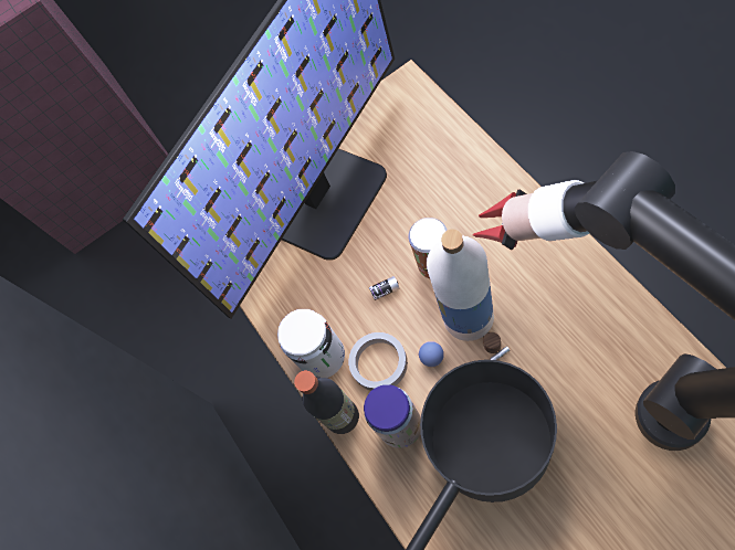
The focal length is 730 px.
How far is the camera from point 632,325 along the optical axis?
3.973ft

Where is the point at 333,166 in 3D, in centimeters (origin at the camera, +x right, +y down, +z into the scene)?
(-6.7, -21.4, 144.1)

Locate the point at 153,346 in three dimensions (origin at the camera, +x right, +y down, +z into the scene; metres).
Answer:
(-0.667, 0.222, 2.292)

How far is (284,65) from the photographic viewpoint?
1.109 m

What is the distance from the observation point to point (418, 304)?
1.301 m

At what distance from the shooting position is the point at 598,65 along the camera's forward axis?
2.376m

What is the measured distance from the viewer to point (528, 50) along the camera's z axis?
2.454 m

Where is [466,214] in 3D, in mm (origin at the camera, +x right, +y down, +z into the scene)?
(184, -112, 1352)

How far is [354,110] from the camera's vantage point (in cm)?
136.4

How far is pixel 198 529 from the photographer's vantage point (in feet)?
4.457

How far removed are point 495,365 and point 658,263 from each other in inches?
45.34

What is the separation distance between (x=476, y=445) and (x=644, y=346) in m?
0.320

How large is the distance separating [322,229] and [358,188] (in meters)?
0.107

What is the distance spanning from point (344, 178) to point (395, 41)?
4.362 ft

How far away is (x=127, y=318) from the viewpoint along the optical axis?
2349mm

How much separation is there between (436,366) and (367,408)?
18.2 cm

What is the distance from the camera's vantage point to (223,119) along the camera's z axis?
3.385 feet
